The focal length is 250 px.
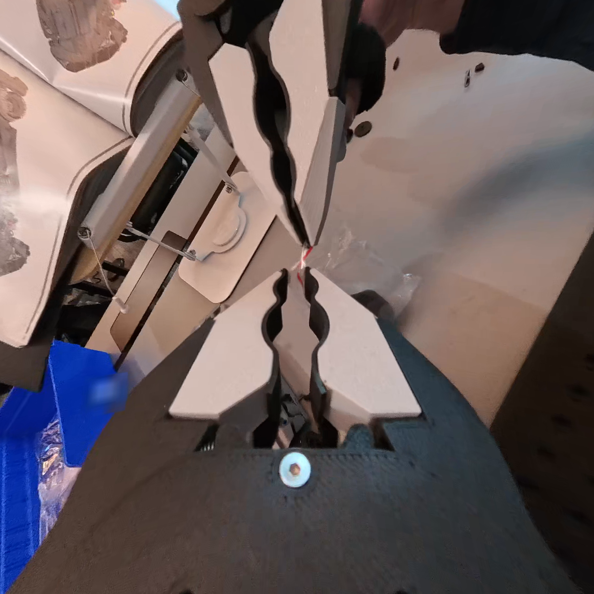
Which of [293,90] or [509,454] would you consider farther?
[509,454]

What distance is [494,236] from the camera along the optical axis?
0.223 metres

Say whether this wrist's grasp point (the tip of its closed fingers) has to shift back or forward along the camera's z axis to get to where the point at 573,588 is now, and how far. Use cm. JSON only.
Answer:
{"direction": "back", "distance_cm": 11.3}

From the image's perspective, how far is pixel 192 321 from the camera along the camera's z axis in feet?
1.329

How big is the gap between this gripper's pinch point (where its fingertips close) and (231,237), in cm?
28.4

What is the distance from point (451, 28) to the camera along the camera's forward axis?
16.4 centimetres

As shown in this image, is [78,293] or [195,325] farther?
[78,293]

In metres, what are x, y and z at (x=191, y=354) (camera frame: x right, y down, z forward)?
(-0.034, 0.018, 0.080)

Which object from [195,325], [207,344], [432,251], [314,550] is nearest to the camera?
[314,550]

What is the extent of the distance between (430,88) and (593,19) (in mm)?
192

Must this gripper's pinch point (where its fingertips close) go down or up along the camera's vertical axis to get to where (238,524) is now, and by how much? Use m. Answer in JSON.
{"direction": "down", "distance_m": 0.054}

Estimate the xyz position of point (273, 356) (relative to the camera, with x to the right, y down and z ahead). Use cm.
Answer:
(-0.8, 1.9, 7.9)

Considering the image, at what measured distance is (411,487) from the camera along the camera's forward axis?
47 mm

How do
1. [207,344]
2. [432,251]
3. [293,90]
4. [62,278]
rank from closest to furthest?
[207,344]
[293,90]
[432,251]
[62,278]

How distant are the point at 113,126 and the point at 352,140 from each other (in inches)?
11.22

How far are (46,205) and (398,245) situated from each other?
0.346 m

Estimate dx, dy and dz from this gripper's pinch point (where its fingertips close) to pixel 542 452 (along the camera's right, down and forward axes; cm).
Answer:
(15.2, 11.2, 0.3)

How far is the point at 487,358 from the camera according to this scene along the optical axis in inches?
7.84

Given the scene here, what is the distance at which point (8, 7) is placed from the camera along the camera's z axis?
0.220 metres

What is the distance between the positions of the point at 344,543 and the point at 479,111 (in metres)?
0.379

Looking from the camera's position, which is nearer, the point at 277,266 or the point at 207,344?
the point at 207,344

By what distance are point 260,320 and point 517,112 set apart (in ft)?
1.105

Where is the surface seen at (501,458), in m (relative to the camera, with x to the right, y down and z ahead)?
(0.044, 0.035, 0.054)

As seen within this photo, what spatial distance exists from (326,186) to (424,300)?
16.7 centimetres

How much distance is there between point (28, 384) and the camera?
28.7 cm

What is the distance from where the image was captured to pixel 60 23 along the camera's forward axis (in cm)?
22.4

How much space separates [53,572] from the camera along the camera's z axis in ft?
0.132
